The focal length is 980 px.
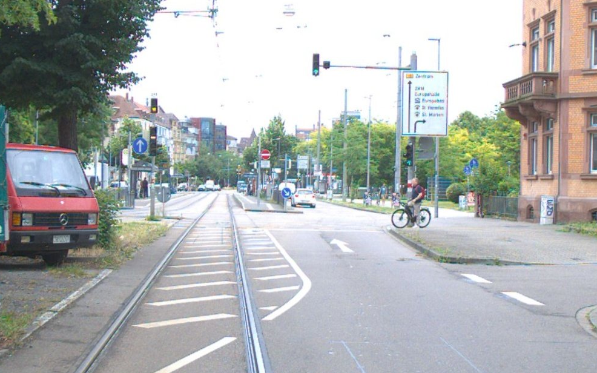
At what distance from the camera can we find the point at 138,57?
62.1 feet

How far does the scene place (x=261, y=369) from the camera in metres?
8.39

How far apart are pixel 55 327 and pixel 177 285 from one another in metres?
4.38

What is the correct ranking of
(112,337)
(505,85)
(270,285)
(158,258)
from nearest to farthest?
(112,337), (270,285), (158,258), (505,85)

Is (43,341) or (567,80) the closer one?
(43,341)

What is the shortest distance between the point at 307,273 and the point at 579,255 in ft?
25.3

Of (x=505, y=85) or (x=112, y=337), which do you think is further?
(x=505, y=85)

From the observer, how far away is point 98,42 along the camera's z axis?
58.3ft

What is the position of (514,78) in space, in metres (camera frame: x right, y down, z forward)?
(8.77, -4.18, 39.65)

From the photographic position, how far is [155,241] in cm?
2482

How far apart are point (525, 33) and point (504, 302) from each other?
30581 mm

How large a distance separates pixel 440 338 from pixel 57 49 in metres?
10.4

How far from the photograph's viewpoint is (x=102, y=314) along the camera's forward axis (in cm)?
1123

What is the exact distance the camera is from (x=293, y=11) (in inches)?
1541

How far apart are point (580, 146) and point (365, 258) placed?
18790mm

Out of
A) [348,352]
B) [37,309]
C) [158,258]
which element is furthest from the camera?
[158,258]

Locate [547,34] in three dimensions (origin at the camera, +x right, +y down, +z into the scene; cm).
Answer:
(988, -574, 3884)

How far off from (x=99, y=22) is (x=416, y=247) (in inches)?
400

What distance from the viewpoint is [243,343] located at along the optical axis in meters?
9.43

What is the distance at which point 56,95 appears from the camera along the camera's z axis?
17488 millimetres

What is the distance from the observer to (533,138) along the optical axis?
1619 inches

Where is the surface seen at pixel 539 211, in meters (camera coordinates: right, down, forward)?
(9.70, 0.94, 39.43)

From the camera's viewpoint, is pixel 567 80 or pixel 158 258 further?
pixel 567 80
